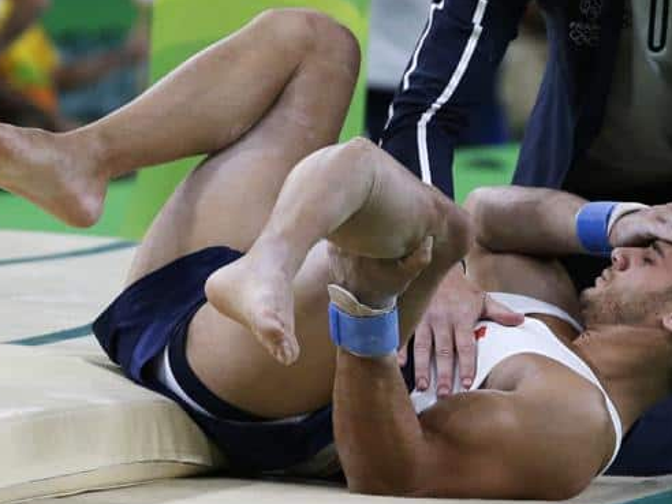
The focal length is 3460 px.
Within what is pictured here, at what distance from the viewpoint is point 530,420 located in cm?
409

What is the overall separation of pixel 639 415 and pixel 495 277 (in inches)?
23.3

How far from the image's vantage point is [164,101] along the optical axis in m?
4.89

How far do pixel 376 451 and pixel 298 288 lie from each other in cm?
26

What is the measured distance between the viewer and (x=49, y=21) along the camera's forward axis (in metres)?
15.2

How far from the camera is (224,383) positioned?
439 centimetres

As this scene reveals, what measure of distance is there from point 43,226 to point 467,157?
5.63 feet

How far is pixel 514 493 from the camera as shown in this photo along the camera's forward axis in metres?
4.20

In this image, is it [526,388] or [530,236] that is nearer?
[526,388]

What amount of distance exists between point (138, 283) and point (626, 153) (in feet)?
3.04

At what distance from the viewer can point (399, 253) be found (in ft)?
12.1

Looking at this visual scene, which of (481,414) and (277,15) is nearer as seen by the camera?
(481,414)

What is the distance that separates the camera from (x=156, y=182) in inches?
333

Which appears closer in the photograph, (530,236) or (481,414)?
(481,414)

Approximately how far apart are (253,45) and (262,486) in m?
0.89

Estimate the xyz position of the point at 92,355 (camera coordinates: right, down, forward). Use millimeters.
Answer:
(-357, 152, 5070)

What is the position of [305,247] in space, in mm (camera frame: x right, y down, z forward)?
(-31, -4, 3526)

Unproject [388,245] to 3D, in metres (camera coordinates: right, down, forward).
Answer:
(0.06, -0.01, 3.67)

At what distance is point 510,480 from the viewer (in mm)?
4163

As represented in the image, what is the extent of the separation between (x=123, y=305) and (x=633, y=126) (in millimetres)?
911

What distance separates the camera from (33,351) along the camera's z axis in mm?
4997
